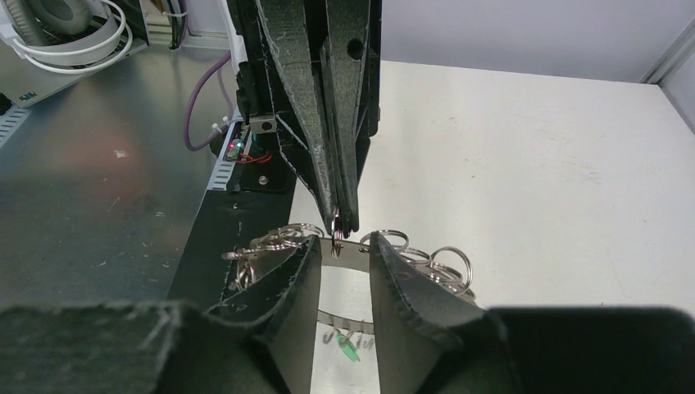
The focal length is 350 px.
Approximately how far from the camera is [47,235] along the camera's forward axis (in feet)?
1.500

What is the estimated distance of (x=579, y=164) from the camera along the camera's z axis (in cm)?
57.7

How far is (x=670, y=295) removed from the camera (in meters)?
0.450

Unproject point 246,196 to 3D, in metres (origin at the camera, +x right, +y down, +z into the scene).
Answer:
(-0.147, -0.005, 0.508)

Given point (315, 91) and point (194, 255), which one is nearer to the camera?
point (315, 91)

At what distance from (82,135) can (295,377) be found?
654 mm

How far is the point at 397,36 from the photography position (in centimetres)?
73.2

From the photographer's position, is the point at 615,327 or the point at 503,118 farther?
the point at 503,118

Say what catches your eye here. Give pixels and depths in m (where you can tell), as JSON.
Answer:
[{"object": "keyring", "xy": [347, 324]}, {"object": "green-tagged key", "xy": [349, 351], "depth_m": 0.390}]

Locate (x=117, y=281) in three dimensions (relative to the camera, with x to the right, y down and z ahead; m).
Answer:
(-0.281, 0.098, 0.426)

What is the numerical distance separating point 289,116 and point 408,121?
0.454 metres

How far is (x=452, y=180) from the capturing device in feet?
1.785

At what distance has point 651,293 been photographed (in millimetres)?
451

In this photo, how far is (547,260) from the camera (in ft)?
1.548

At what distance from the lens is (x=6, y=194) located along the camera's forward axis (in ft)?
1.610

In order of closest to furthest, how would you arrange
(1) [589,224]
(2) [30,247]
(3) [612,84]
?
1. (2) [30,247]
2. (1) [589,224]
3. (3) [612,84]

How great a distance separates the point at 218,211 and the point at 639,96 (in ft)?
2.664

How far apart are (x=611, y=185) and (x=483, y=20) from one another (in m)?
0.388
